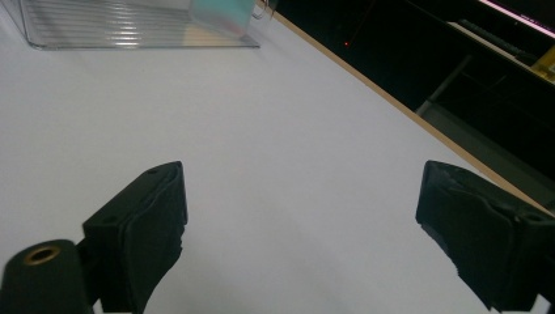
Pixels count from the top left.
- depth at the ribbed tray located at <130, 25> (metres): 0.293
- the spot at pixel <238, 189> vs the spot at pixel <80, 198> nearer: spot at pixel <80, 198>
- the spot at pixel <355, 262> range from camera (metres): 0.191
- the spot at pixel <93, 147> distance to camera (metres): 0.175
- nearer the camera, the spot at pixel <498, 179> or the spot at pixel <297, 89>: spot at pixel <297, 89>
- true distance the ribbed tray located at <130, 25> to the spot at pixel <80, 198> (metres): 0.218
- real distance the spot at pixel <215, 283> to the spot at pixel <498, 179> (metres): 0.462
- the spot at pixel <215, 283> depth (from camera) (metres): 0.147
